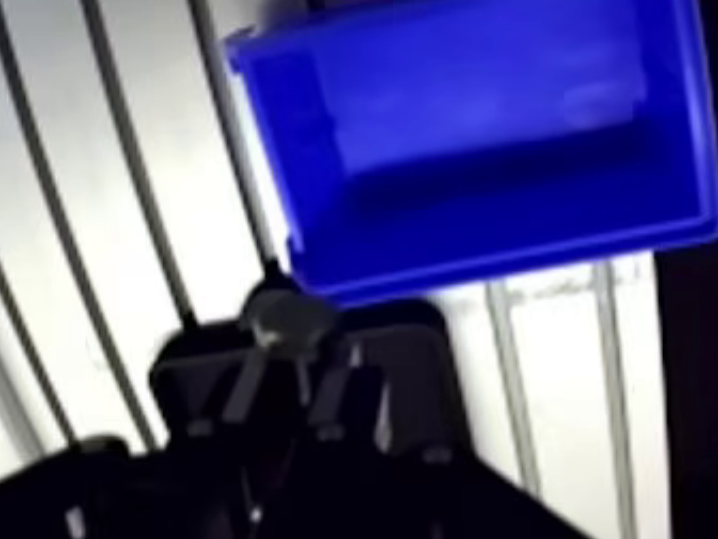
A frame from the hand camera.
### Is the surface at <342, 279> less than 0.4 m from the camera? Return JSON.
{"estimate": true}

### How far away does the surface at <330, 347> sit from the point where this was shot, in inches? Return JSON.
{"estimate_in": 6.5}

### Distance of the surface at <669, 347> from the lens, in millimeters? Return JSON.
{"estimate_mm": 1386}

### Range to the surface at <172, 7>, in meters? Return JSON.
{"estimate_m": 0.336}

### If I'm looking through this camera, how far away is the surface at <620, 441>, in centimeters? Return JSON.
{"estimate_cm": 40.8}

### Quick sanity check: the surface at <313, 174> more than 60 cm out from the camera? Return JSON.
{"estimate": false}

